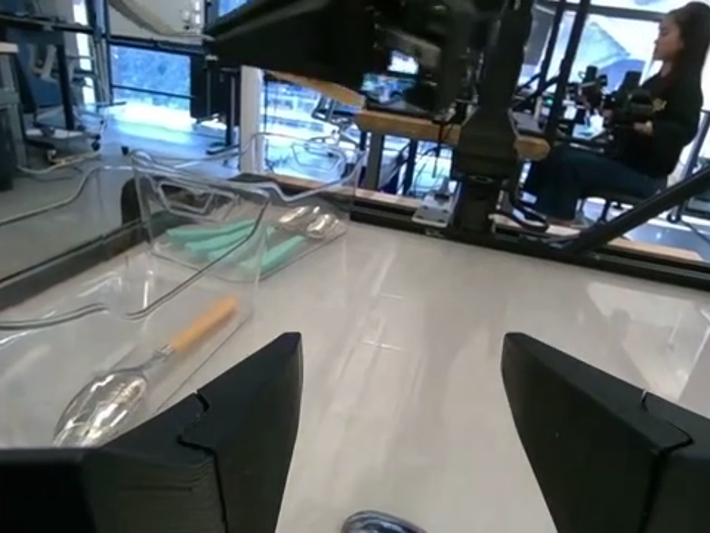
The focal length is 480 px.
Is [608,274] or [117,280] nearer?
[117,280]

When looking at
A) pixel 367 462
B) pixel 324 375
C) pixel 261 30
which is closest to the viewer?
pixel 261 30

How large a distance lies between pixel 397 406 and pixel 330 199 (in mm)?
388

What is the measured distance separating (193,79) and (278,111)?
38.88 inches

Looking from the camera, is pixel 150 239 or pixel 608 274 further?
pixel 608 274

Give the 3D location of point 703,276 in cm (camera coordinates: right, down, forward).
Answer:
(45.6, 1.3, 61.7)

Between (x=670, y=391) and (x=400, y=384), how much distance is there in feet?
0.774

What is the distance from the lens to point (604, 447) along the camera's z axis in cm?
6.9

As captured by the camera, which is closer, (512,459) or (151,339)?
(512,459)

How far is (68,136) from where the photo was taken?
143.74 inches

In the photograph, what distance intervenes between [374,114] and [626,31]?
2.188 metres

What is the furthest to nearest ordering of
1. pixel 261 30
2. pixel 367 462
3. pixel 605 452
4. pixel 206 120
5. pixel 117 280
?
pixel 206 120 → pixel 117 280 → pixel 367 462 → pixel 261 30 → pixel 605 452

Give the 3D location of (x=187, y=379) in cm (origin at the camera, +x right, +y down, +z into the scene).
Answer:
(-12.2, 8.2, 34.6)

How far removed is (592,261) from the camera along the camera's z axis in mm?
632

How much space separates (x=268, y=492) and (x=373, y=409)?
27.0 cm

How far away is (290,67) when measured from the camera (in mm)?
260

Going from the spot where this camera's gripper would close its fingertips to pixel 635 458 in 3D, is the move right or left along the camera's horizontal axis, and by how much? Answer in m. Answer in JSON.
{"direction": "right", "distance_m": 0.026}

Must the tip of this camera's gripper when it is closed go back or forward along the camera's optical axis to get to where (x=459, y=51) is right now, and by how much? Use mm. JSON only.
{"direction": "forward", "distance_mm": 122}

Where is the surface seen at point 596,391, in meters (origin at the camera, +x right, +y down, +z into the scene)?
(0.038, 0.020, 0.074)

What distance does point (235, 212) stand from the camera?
48.3cm

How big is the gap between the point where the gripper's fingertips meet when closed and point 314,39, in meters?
0.206

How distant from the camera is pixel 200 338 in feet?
1.292

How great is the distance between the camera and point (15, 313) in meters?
0.397

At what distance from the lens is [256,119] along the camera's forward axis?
3513mm

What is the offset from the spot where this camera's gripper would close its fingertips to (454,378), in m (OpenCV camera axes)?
(0.069, 0.070, 0.275)

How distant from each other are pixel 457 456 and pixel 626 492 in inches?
10.33

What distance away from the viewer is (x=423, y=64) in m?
0.251
